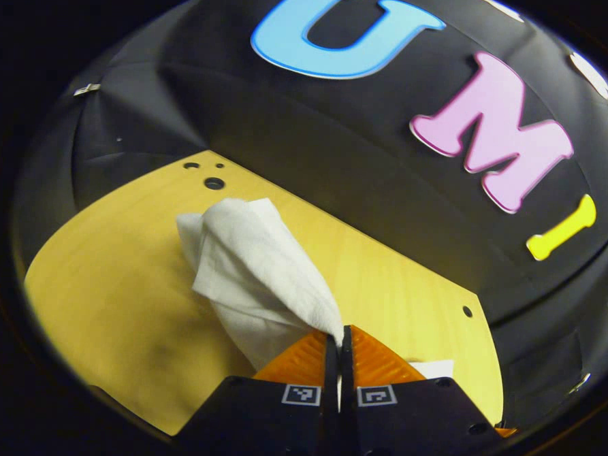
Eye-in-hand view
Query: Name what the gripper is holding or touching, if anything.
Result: A white cloth
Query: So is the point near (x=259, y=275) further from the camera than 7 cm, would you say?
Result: yep
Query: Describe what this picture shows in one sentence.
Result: A gripper with orange fingers holds a white cloth over a yellow wooden surface, with the colourful letters U, M and I on a black backdrop behind it.
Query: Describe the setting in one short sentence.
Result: The scene is a yellow wooden tabletop in front of dark black material.
